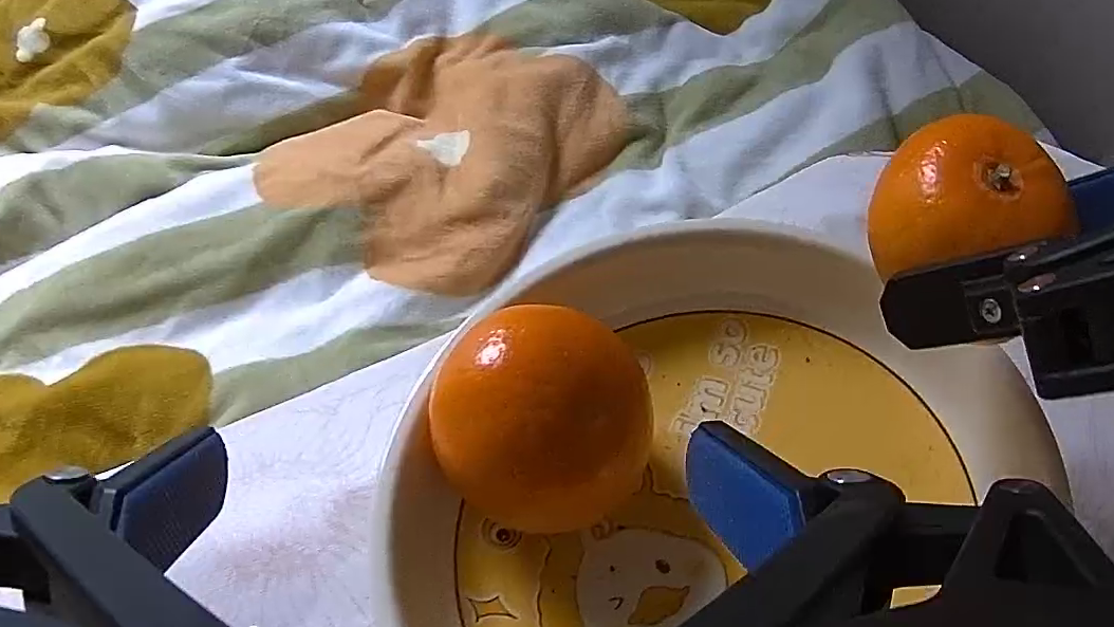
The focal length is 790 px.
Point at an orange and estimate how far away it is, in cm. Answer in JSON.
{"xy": [541, 398], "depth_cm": 19.3}
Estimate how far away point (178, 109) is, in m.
0.648
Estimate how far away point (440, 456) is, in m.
0.201
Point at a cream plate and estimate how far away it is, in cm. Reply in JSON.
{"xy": [753, 326], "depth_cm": 25.3}
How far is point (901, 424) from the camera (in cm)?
22.1
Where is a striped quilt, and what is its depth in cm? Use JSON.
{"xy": [112, 192], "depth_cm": 61.2}
